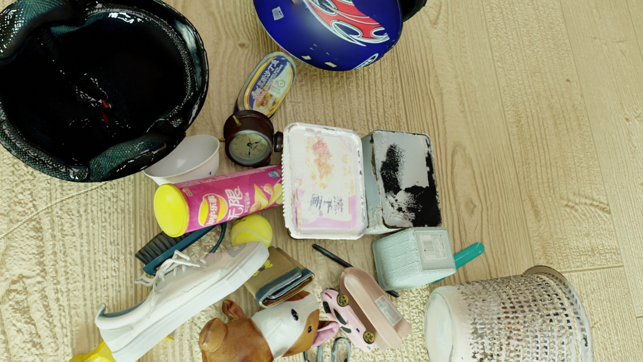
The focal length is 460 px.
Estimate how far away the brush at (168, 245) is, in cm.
69.1
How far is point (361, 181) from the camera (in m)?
0.75
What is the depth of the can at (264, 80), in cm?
79.8
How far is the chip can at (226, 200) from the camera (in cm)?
67.8
